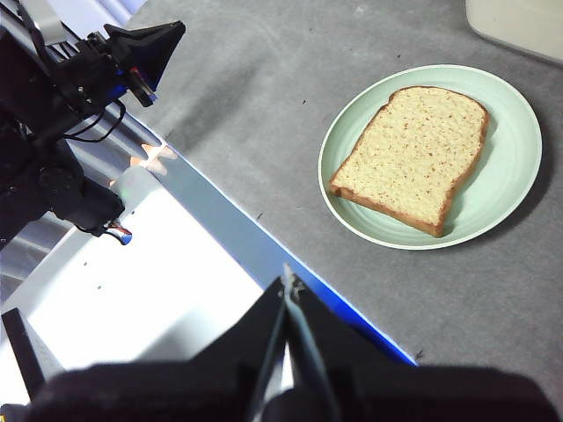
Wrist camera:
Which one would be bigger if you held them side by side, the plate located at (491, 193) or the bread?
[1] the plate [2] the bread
1
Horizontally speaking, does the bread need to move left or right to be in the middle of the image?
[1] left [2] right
1
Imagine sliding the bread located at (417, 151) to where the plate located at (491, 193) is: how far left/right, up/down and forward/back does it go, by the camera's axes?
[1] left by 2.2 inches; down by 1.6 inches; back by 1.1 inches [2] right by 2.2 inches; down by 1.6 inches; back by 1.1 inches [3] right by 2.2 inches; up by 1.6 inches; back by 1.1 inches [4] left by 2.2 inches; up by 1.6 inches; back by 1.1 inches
2
